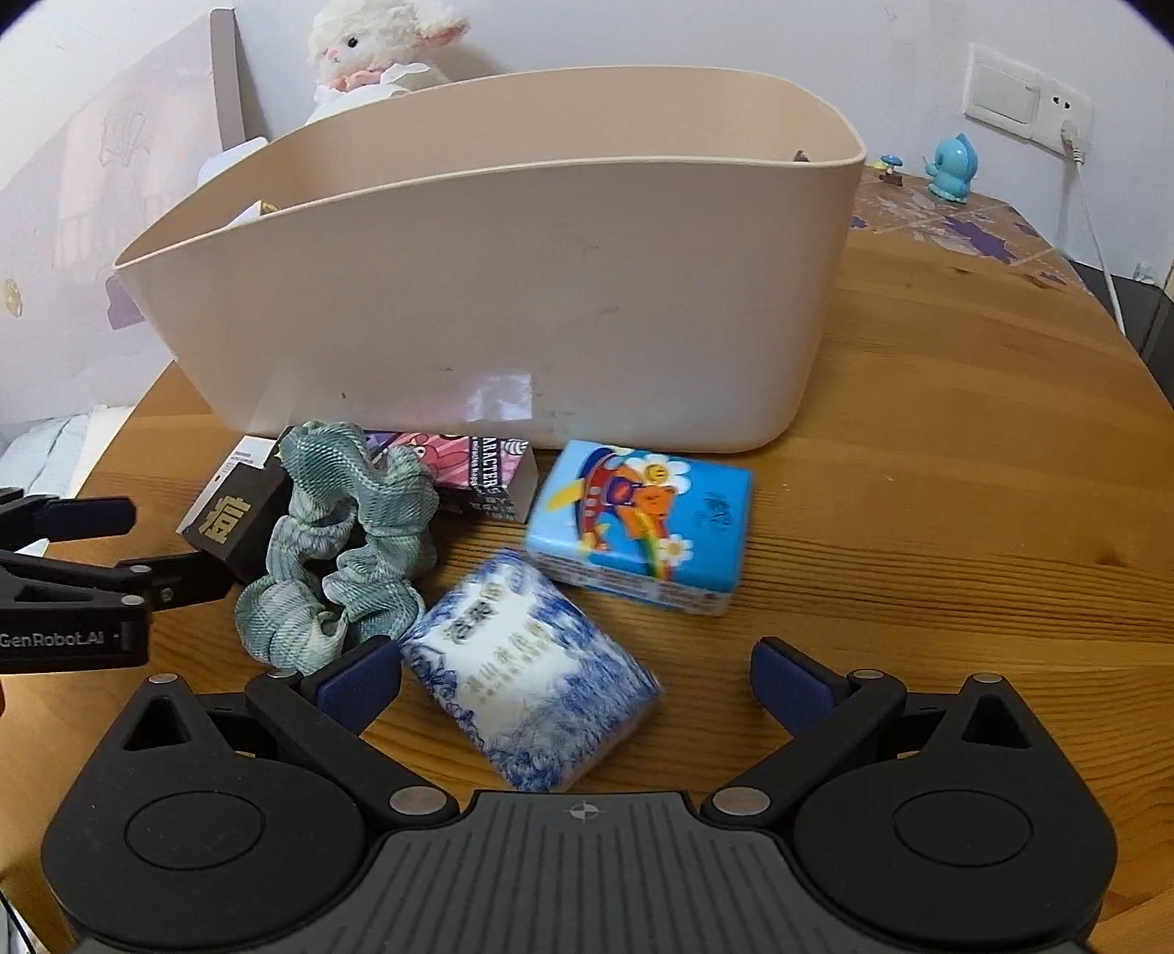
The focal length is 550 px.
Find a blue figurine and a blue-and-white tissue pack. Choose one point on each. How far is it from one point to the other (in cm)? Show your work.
Blue figurine: at (952, 170), depth ≈ 35.6 cm
Blue-and-white tissue pack: at (544, 690), depth ≈ 13.9 cm
Gap across the image ≈ 52.0 cm
Depth gap = 35.6 - 13.9 = 21.7 cm
Total distance = √(gap across the image² + depth gap²) = √(52.0² + 21.7²) = 56.3 cm
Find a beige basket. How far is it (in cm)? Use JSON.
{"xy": [609, 253], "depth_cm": 12.9}
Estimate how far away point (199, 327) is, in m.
0.17
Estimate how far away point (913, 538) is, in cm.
17.9
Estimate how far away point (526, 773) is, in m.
0.12
